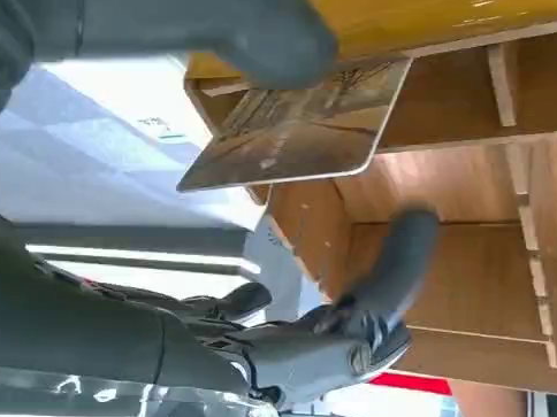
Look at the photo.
Input: So how far away from us is the point at [482, 218] in this picture?
Output: around 23.1 cm
Input: Distance from the point at [338, 224] to the point at [543, 365]?
Output: around 11.5 cm
Input: Am I right that the point at [338, 224] is closer to the camera than the point at [463, 176], or not? True or false?
Output: false
Input: Work out how far the point at [463, 176] is from the point at [439, 358].
Output: around 9.0 cm
Input: Which object has the greater depth, the point at [251, 241] or the point at [543, 365]?
Output: the point at [251, 241]
Input: How far back from the lens is the point at [439, 358]?
Output: around 23.7 cm
